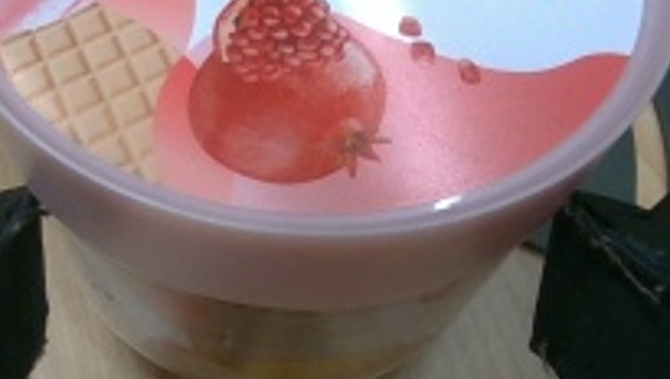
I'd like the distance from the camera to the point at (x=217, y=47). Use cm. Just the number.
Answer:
7.3
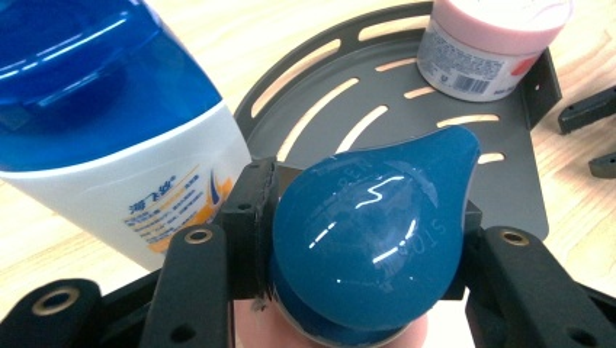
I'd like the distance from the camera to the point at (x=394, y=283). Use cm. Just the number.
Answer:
6.8
